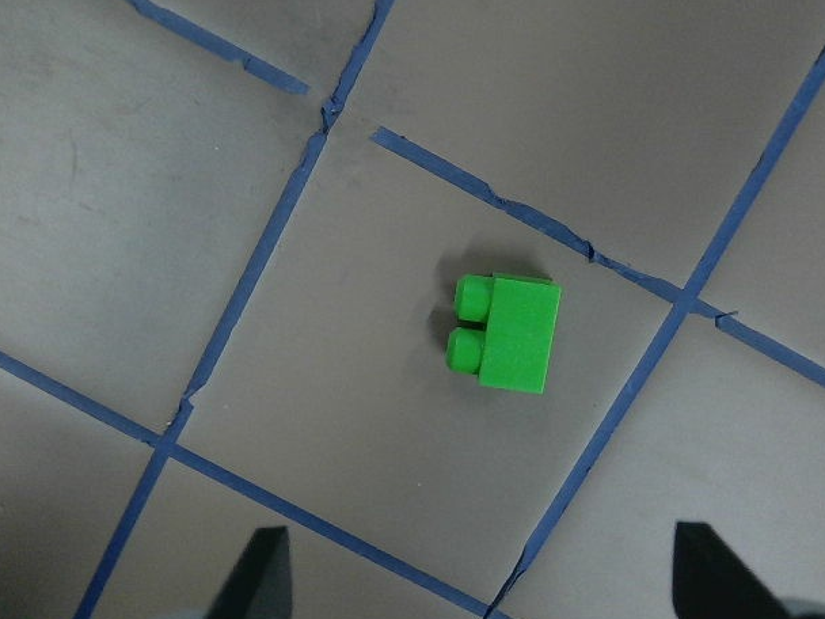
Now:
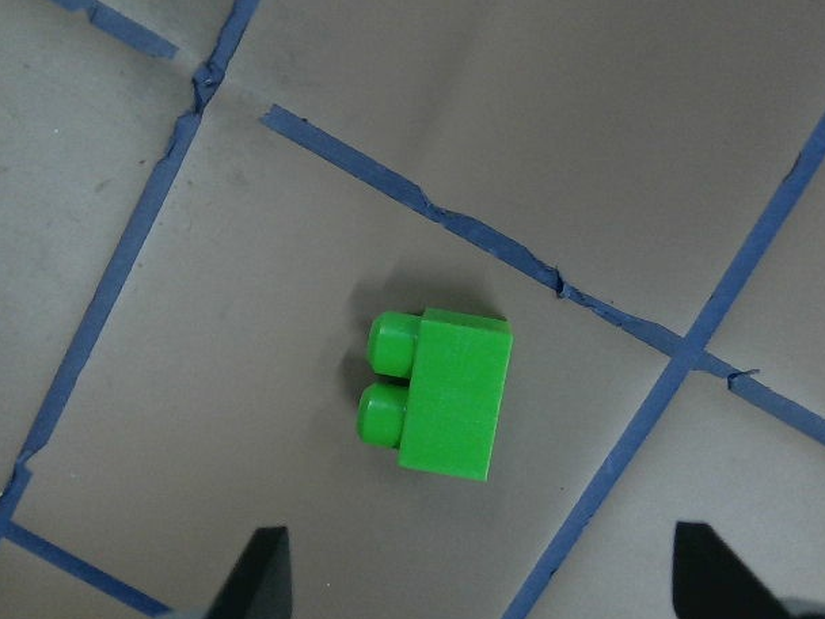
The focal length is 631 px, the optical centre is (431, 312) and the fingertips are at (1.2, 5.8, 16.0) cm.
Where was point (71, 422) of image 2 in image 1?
[225, 366]
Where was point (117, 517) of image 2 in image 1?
[259, 438]
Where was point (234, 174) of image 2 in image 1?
[351, 178]
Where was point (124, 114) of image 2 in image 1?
[268, 136]
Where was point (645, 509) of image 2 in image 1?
[657, 419]
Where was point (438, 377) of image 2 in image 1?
[507, 320]
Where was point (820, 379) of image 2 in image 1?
[782, 317]
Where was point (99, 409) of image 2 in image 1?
[247, 354]
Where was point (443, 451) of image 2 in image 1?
[511, 373]
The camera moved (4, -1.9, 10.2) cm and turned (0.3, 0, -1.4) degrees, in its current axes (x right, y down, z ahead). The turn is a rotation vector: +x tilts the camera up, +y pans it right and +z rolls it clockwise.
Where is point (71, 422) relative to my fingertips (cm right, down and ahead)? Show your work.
Same point in image 1: (225, 366)
Lens distortion: small
Corrected for the turn = (225, 366) rotated by (-0.3, 0, 1.4) degrees = (224, 364)
Parallax in x = 224 - 71 = 153 px
Pixels from centre = 224 - 431 = -207 px
Depth = (focal length * move right - pixels from centre * move ahead) / parallax = (631 * 4 - (-207) * 10.2) / 153 = (2524 - (-2111.4)) / 153 = 4635.4 / 153 = 30.3 cm
Right of the camera = (x - centre x) * depth / focal length = (71 - 431) * 30.3 / 631 = -17.3 cm
Down from the camera = (y - centre y) * depth / focal length = (422 - 312) * 30.3 / 631 = 5.3 cm
Offset = (right, down, depth) - fingertips = (-17.3, 5.3, 30.3) - (1.2, 5.8, 16.0) = (-18.5, -0.5, 14.3) cm
If I closed now, would that point be between the fingertips? no
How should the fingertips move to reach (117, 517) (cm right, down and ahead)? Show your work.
Same point in image 1: (259, 438)
Lens distortion: small
Corrected for the turn = (259, 438) rotated by (-0.3, 0, 1.4) degrees = (256, 437)
Parallax in x = 256 - 117 = 139 px
Pixels from centre = 256 - 431 = -175 px
Depth = (focal length * move right - pixels from centre * move ahead) / parallax = (631 * 4 - (-175) * 10.2) / 139 = (2524 - (-1785)) / 139 = 4309 / 139 = 31.0 cm
Right of the camera = (x - centre x) * depth / focal length = (117 - 431) * 31.0 / 631 = -15.4 cm
Down from the camera = (y - centre y) * depth / focal length = (517 - 312) * 31.0 / 631 = 10.1 cm
Offset = (right, down, depth) - fingertips = (-15.4, 10.1, 31.0) - (1.2, 5.8, 16.0) = (-16.6, 4.3, 15.0) cm
If I closed now, would that point be between the fingertips? no
